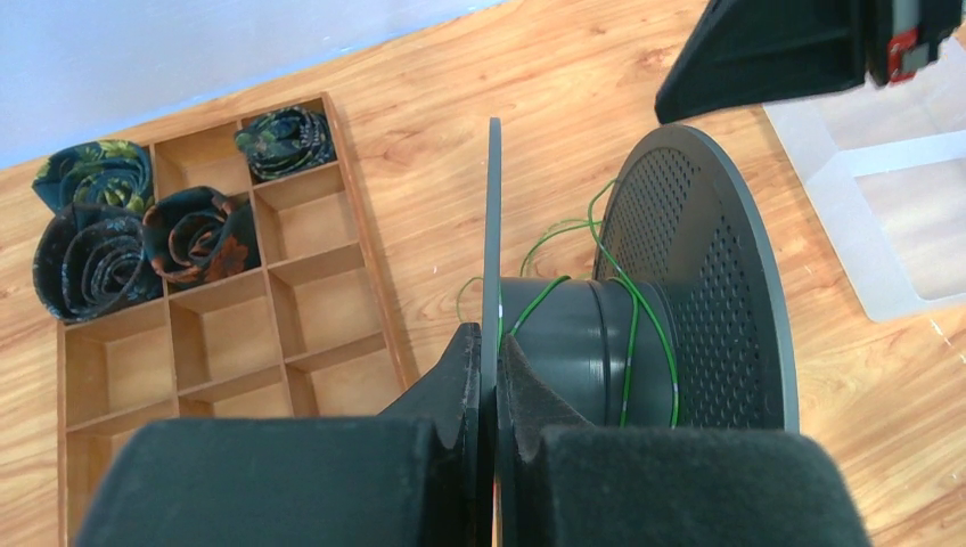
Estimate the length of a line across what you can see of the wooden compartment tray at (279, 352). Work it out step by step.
Physical span ~ 26.4 cm
Edges: (58, 357), (376, 260)
Apparent span = sqrt((376 - 58)**2 + (357 - 260)**2) = 332 px
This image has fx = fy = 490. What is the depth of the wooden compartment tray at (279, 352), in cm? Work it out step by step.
Depth = focal length * physical span / apparent span = 490 * 26.4 / 332 = 39.0 cm
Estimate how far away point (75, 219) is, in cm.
40.6
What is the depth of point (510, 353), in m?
0.118
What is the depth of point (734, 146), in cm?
50.5
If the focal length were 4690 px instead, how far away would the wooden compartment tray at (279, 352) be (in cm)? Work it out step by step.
Depth = focal length * physical span / apparent span = 4690 * 26.4 / 332 = 372.9 cm
